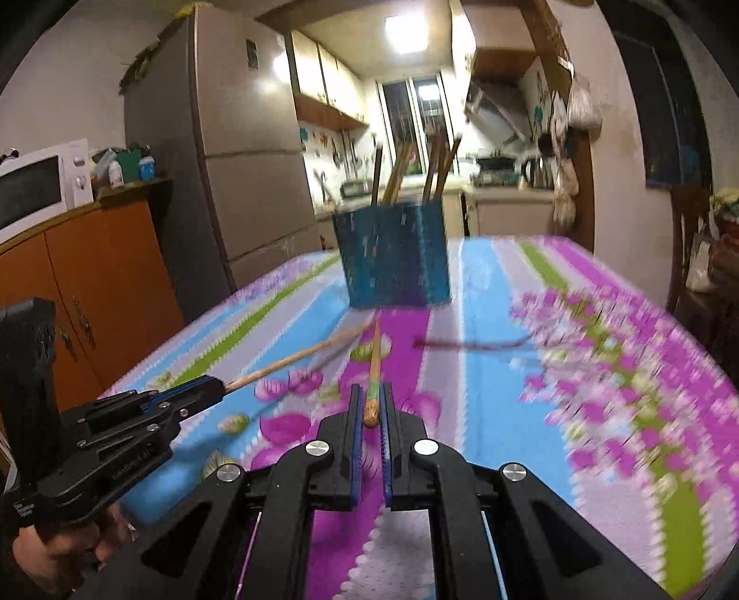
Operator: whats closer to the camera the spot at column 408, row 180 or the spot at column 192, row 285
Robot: The spot at column 192, row 285.
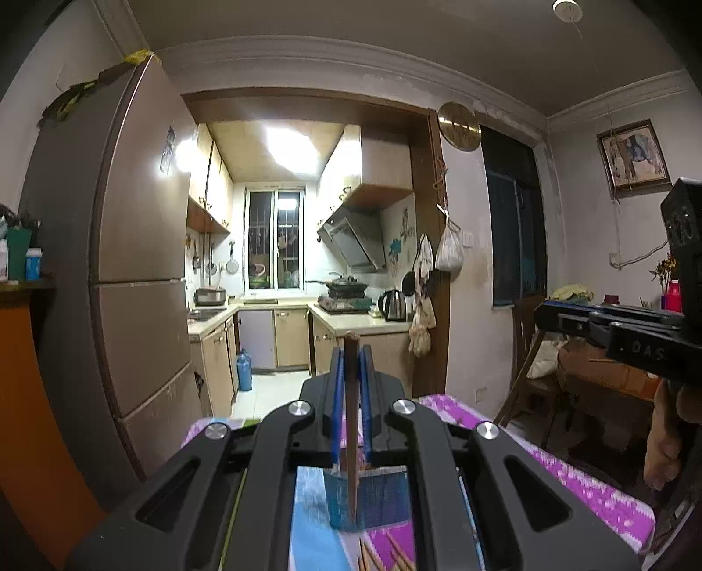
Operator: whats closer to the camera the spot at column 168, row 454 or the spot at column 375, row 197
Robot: The spot at column 168, row 454.
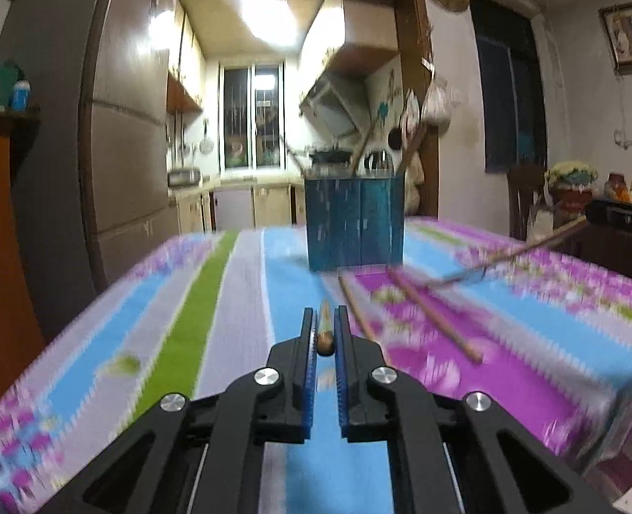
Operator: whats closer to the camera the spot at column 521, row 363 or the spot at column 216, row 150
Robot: The spot at column 521, row 363.
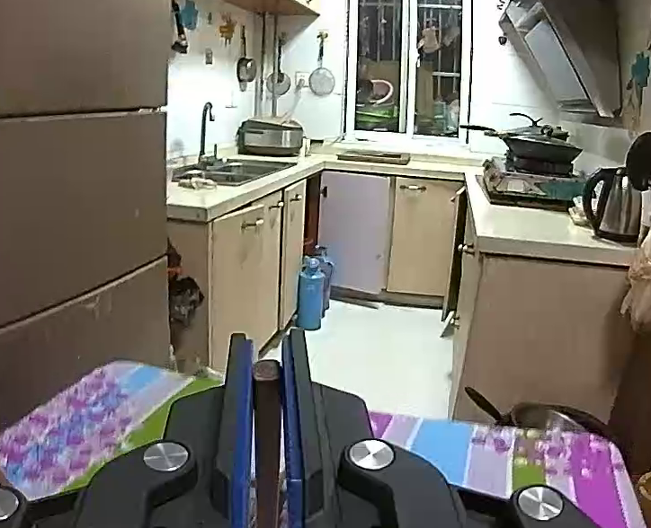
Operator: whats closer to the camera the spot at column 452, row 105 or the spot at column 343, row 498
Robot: The spot at column 343, row 498.
